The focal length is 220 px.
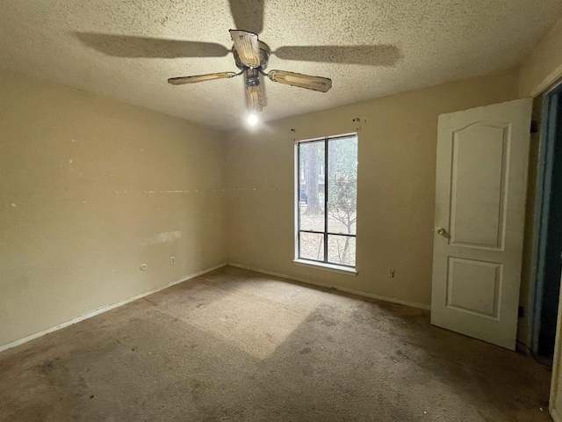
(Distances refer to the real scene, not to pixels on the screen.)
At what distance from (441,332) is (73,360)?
331cm

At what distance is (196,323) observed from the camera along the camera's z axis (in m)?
2.41

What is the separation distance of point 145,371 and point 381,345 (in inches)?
78.3

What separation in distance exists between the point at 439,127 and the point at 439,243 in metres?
1.13

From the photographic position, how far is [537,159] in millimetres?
1802

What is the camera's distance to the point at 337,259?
10.9 ft

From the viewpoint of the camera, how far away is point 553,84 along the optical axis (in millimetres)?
1601

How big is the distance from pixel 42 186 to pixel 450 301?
13.7ft

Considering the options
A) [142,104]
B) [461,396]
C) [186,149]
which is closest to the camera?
[461,396]

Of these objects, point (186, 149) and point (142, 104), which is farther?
point (186, 149)

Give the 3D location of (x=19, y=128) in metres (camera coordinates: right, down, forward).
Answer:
(-2.42, -0.76, 2.08)

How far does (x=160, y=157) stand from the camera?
3.21 metres

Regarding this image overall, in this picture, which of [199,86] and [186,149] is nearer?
[199,86]

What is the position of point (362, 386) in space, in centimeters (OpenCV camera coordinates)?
(58, 125, 161)

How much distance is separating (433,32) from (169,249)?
3.77 metres

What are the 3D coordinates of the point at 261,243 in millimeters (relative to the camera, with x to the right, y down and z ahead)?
(-344, 558, 3904)

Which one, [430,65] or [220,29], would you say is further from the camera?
[430,65]

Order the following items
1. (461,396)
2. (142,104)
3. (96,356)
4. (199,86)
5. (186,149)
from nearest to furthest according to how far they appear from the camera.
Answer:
1. (461,396)
2. (96,356)
3. (199,86)
4. (142,104)
5. (186,149)

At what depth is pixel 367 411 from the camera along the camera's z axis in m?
1.43

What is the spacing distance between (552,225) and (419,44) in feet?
5.91

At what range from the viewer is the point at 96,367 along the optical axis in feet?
5.90

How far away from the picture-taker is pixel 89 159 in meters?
2.54

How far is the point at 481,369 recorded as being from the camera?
1727 mm
